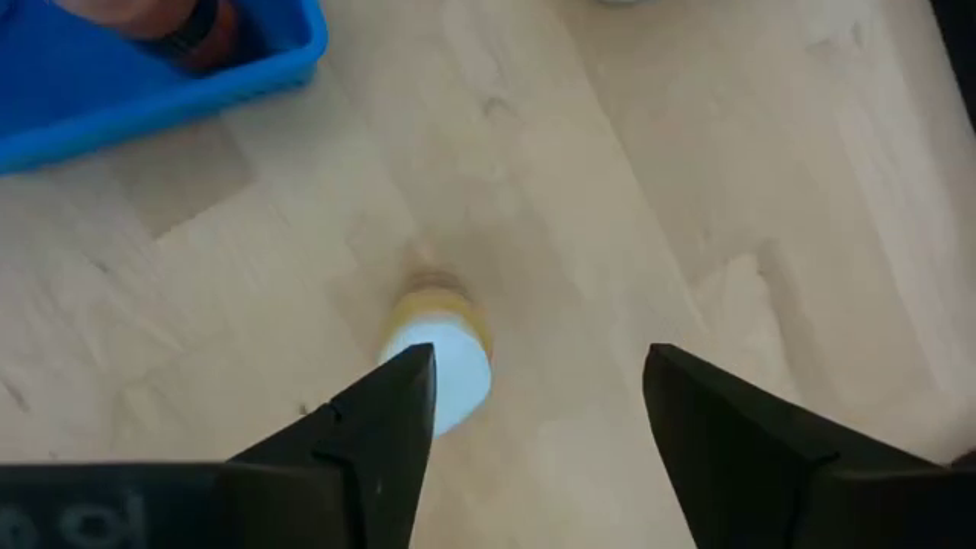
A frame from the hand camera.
sideways + vertical offset from gripper axis to the blue basket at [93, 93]
A rough figure will do. Write numbers in words.
left: one hundred sixty-three millimetres; up: fifty-six millimetres
How far past the fingertips, in the pointing direction, is the blue basket? A rough figure will do. Write numbers in words.
one hundred four millimetres
In a straight line, how far is the paint bottle at [435, 317] from the fingertips? A rough figure will do. Write numbers in words.
thirty-three millimetres
